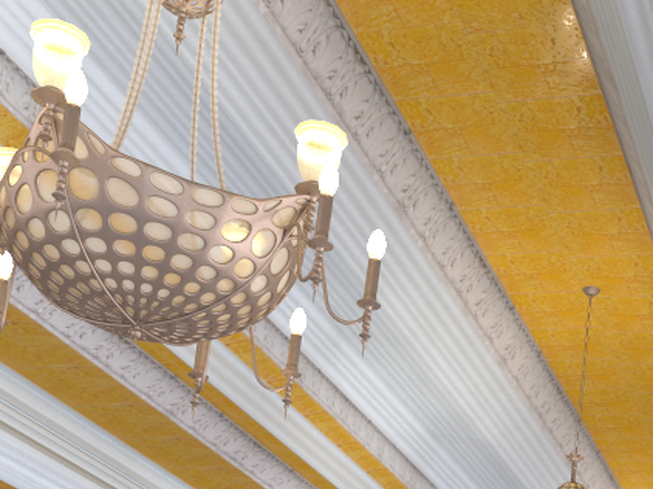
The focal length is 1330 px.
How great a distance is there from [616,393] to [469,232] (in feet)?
6.90

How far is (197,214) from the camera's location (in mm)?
3021

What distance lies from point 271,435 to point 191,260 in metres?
3.97

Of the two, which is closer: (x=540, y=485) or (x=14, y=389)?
(x=14, y=389)

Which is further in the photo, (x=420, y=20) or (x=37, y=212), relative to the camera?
(x=420, y=20)

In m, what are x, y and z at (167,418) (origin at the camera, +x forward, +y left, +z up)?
(6.61, 0.77, -0.81)

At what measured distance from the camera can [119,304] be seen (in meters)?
3.14

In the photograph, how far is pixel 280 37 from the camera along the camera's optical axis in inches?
216

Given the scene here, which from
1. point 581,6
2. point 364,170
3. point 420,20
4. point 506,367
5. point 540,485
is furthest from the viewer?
point 540,485

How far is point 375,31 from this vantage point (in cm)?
573

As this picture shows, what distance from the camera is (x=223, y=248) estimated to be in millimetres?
3066

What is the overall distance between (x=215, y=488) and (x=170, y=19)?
10.4ft

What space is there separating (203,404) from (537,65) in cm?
221

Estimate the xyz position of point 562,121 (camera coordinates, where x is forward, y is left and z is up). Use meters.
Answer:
(6.03, -1.00, 0.51)

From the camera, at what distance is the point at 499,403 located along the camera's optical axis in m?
8.05

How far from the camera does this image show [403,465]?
26.4 feet

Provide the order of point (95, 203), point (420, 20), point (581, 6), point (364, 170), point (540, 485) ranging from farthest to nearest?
1. point (540, 485)
2. point (364, 170)
3. point (420, 20)
4. point (581, 6)
5. point (95, 203)

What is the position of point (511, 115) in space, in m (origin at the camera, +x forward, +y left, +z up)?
(6.06, -0.79, 0.53)

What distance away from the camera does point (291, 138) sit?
5774 mm

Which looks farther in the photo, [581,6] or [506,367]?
[506,367]

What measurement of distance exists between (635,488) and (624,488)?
0.09 metres

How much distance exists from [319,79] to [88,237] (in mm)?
2813

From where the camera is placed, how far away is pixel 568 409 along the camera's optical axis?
8.77 meters
